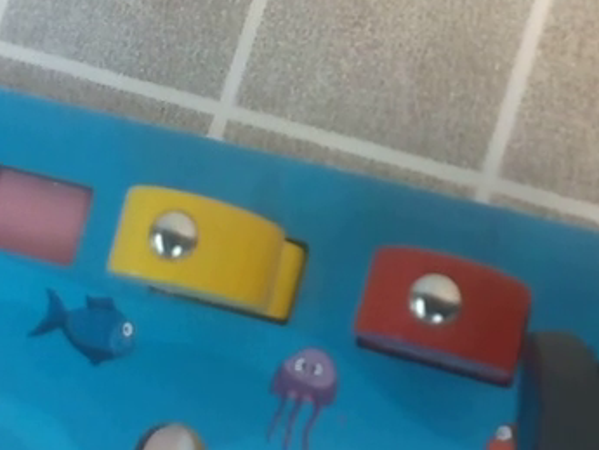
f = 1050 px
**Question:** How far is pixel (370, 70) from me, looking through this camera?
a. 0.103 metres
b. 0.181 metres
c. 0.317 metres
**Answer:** b. 0.181 metres

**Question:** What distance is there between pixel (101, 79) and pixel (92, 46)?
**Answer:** 0.007 metres.

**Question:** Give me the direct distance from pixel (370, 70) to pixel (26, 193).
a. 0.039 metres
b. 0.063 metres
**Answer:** b. 0.063 metres

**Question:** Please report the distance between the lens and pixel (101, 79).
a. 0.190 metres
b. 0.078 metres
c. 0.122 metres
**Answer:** a. 0.190 metres

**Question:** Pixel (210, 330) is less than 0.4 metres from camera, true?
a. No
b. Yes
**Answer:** b. Yes

